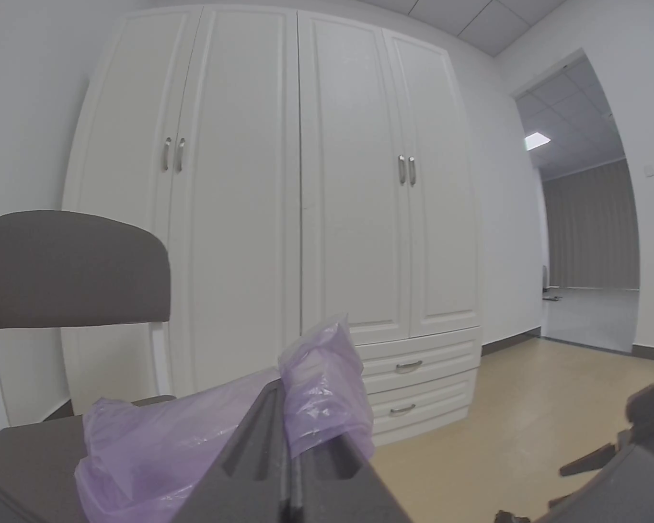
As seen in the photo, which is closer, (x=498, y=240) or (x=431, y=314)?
(x=431, y=314)

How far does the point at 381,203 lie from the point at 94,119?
3.416 ft

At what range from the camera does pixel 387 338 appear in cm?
84.1

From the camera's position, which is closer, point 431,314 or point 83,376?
point 83,376

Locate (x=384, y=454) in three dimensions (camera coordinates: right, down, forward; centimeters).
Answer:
(24.0, 72.4, 79.8)

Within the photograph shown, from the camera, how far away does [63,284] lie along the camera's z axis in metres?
0.270

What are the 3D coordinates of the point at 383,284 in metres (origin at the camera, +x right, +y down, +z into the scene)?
(0.191, 0.078, 0.838)

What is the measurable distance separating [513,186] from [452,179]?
1.514 meters

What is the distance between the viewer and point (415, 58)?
92.6 cm

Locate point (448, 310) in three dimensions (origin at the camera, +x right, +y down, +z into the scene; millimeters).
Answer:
(476, 190, 928)

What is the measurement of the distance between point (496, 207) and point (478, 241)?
1144mm

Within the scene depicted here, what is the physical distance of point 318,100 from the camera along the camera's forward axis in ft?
2.550

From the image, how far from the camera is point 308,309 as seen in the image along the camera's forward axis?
0.756 metres

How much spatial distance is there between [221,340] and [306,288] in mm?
303

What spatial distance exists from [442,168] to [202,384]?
1.159m

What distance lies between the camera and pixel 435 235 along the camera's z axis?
0.911 meters

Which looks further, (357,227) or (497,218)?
(497,218)

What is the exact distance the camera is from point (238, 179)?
69.4 cm

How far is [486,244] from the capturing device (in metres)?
1.747

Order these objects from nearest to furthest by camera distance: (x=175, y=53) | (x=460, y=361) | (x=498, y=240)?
(x=175, y=53)
(x=460, y=361)
(x=498, y=240)

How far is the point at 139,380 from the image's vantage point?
586 mm

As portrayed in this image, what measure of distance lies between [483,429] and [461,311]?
21.57 inches

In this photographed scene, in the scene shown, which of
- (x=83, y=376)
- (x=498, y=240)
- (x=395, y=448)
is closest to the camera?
(x=83, y=376)
